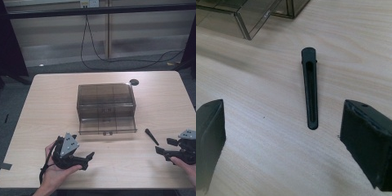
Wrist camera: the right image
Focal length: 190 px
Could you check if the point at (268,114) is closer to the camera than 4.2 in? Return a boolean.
false
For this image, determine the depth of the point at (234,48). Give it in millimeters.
about 219 mm
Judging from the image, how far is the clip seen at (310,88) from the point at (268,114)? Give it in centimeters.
about 4 cm
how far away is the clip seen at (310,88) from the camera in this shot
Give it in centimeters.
about 17 cm
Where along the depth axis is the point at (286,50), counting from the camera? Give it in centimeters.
about 21 cm
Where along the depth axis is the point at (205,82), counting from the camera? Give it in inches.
about 8 in
